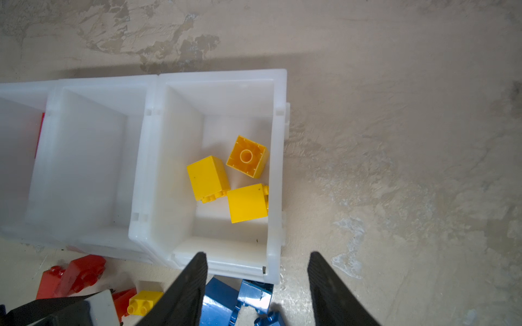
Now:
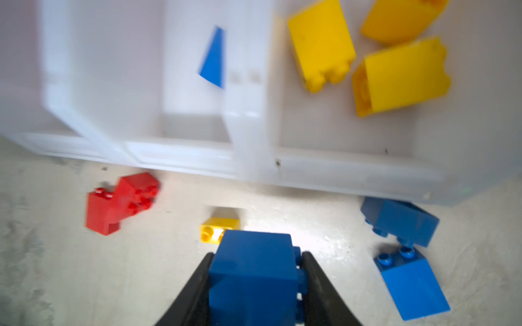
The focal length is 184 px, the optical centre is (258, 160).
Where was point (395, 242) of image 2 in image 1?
[268, 308]
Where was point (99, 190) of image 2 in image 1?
[54, 268]
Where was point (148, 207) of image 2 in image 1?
[92, 283]
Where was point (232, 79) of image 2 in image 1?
[134, 217]
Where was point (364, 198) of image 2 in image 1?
hidden
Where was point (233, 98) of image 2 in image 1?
[134, 228]
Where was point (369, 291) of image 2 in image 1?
out of view
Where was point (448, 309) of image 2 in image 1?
out of view
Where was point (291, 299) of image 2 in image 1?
moved
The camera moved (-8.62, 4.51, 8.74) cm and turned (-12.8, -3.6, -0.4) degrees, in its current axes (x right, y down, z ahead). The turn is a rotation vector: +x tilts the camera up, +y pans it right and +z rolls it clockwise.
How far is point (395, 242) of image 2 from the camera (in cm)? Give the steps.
Match in image 1: (268, 308)
Lens distortion: small, but non-square pixels can throw off triangulation
Estimated depth ≈ 14.8 cm
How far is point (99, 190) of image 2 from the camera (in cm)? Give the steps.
Match in image 1: (54, 268)
Lens distortion: small, but non-square pixels can throw off triangulation
Estimated depth ≈ 20.7 cm
